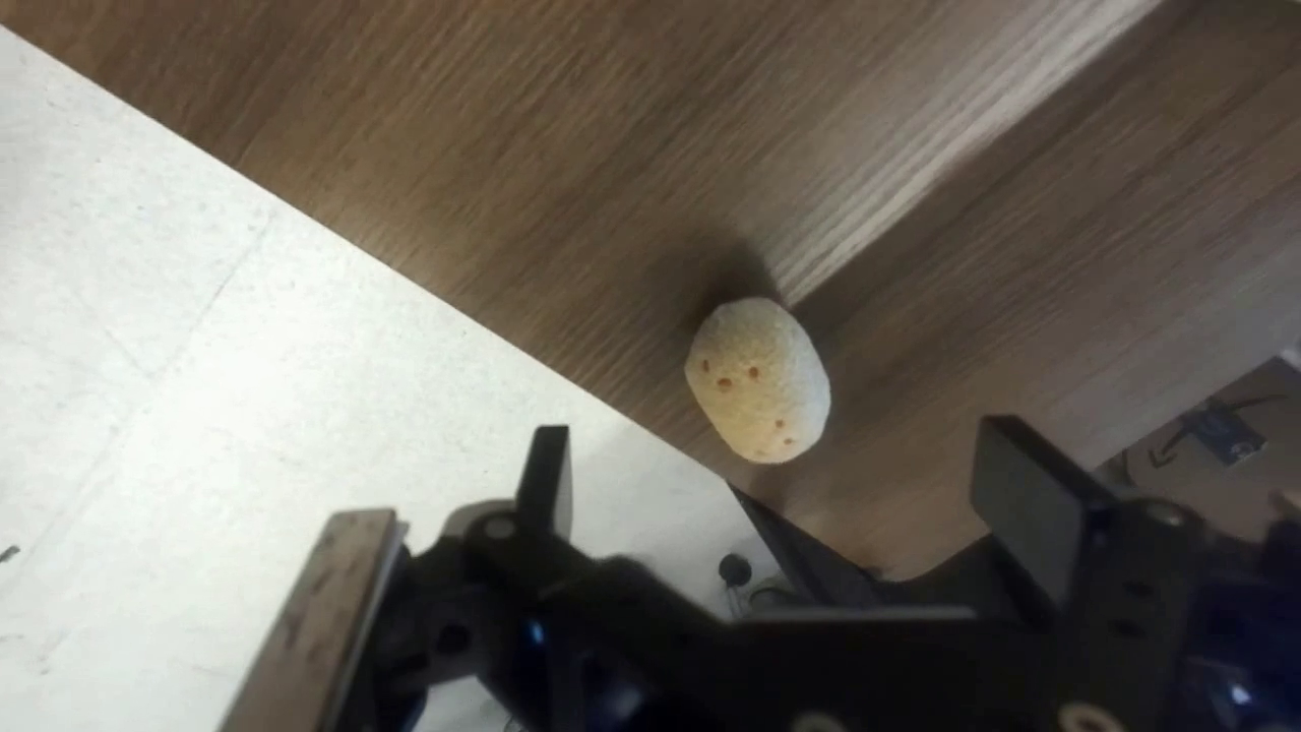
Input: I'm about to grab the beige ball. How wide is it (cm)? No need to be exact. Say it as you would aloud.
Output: four centimetres
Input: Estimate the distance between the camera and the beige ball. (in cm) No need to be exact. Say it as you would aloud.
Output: twenty-one centimetres
